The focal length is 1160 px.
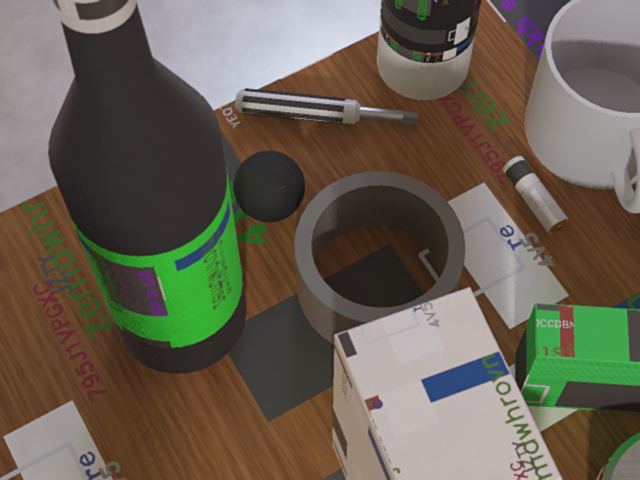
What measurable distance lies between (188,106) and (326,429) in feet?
0.761

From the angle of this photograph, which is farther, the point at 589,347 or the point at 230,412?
the point at 230,412

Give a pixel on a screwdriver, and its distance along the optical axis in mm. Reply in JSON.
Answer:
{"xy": [315, 108], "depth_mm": 723}

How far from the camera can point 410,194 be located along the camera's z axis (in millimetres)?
659

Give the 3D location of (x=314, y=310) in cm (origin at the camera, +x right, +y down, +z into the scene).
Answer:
(-0.3, 3.9, 64.7)

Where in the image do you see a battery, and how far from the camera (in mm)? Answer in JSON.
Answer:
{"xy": [535, 194], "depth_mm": 695}

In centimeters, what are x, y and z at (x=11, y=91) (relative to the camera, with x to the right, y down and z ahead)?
(-45.3, -21.8, 170.7)

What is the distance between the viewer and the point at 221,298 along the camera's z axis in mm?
602

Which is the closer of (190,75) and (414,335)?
(414,335)

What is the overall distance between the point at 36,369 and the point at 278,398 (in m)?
0.139

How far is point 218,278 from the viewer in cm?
58.1

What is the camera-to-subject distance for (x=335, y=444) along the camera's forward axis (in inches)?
24.60

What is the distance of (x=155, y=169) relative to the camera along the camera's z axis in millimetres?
481

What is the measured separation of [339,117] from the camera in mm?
724

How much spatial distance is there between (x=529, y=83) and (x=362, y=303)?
19.0cm

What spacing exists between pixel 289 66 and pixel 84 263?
1074 millimetres

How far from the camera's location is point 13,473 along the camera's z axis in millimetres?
633

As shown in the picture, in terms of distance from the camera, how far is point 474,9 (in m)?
0.679

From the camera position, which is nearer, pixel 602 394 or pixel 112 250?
pixel 112 250
